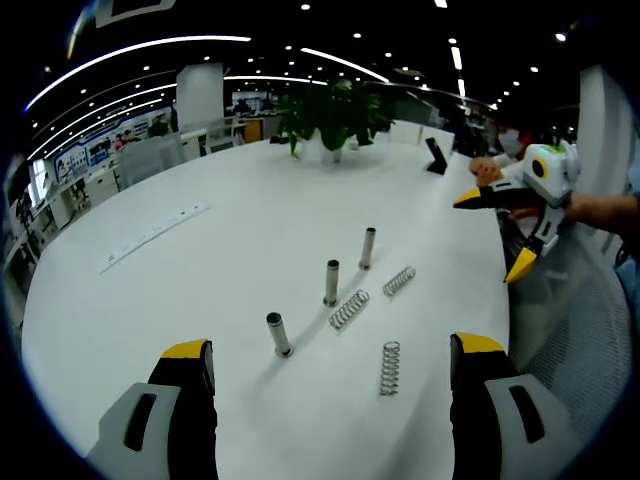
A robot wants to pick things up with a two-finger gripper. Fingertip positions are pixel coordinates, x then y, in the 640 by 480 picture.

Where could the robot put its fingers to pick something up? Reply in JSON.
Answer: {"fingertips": [[389, 274], [409, 290]]}

